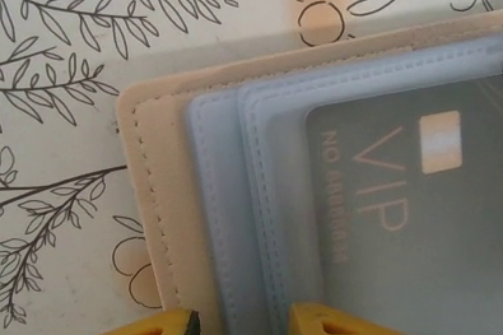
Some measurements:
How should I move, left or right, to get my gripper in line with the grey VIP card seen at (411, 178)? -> right
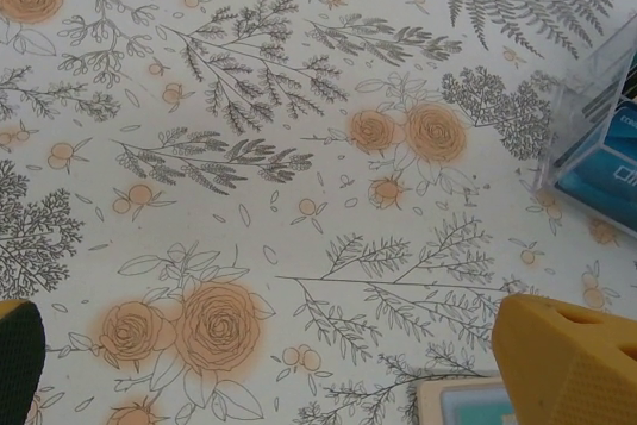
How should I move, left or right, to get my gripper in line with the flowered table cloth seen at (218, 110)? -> left
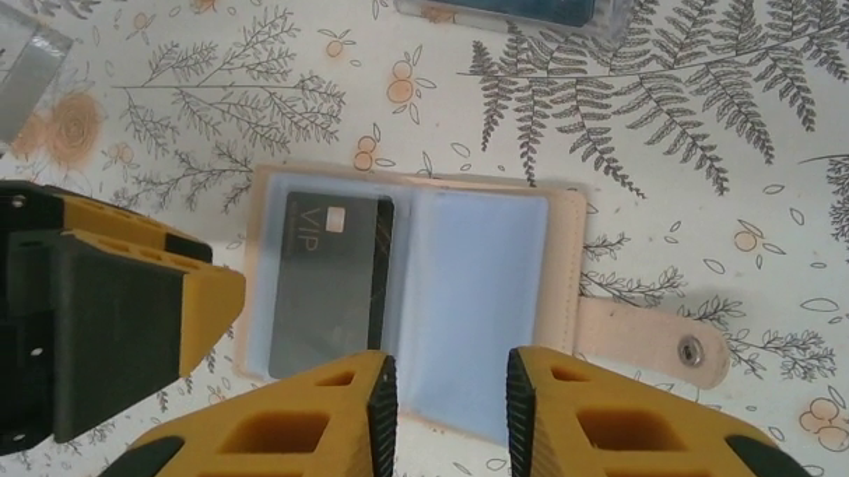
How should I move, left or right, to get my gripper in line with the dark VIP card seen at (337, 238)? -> left
